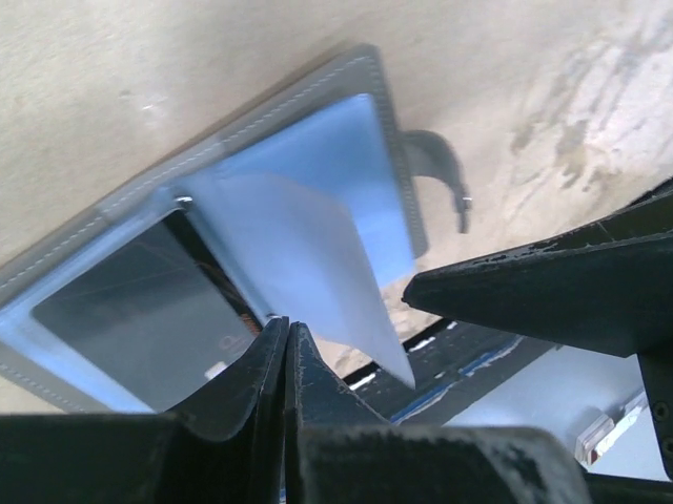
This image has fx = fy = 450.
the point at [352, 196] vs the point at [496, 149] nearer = point at [352, 196]
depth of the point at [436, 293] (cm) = 13
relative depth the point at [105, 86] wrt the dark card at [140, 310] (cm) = -3
